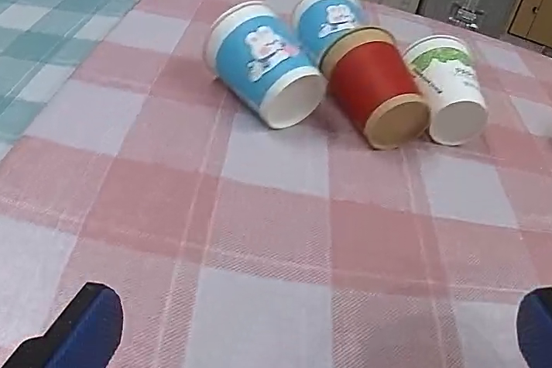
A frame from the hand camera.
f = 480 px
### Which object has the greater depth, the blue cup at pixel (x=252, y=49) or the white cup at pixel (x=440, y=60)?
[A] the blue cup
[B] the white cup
[B] the white cup

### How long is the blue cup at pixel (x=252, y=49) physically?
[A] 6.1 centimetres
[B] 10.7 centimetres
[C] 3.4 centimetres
[B] 10.7 centimetres

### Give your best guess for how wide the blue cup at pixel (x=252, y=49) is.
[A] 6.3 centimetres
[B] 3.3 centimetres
[A] 6.3 centimetres

